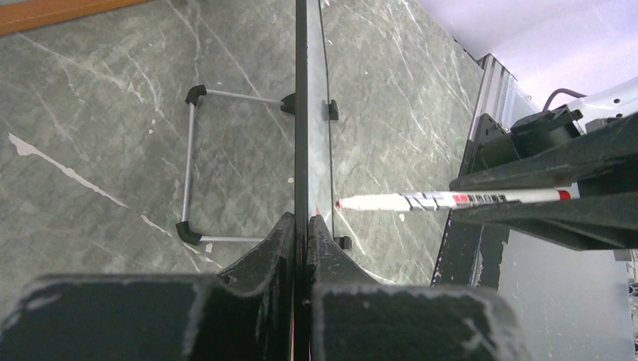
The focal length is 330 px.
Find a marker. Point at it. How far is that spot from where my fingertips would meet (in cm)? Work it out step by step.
Where the fingertips would meet: at (304, 220), depth ~ 14.9 cm
Marker: at (399, 202), depth ~ 16.8 cm
Forward = object depth - fingertip depth = 16.8 - 14.9 = 1.9 cm
Right of the fingertips ~ 4.8 cm
Down from the fingertips ~ -0.7 cm
Distance = sqrt(forward**2 + right**2 + down**2) = sqrt(1.9**2 + 4.8**2 + (-0.7)**2) = 5.2 cm
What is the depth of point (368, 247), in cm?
38.0
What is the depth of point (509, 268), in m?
0.491
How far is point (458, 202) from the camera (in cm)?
17.0
